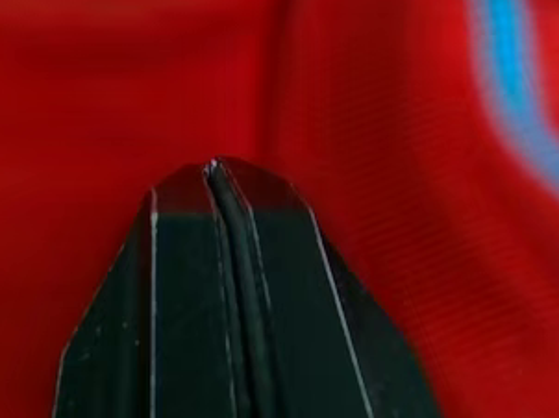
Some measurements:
Which one is deeper in the image, point (x=215, y=282) or point (x=143, y=73)?
=> point (x=143, y=73)
What's the distance to point (x=548, y=17) from the camera position?
=> 11.3 centimeters
Tell me if point (x=241, y=47) is farther away than point (x=97, y=387).
=> yes
In this photo, does point (x=236, y=115) lie less than 7 centimeters from the point the shot was taken from?
=> no
What's the range from the camera to point (x=232, y=367)?
=> 6.1 centimeters
For the log: distance between point (x=241, y=47) and point (x=143, y=73)?
=> 1.5 centimeters
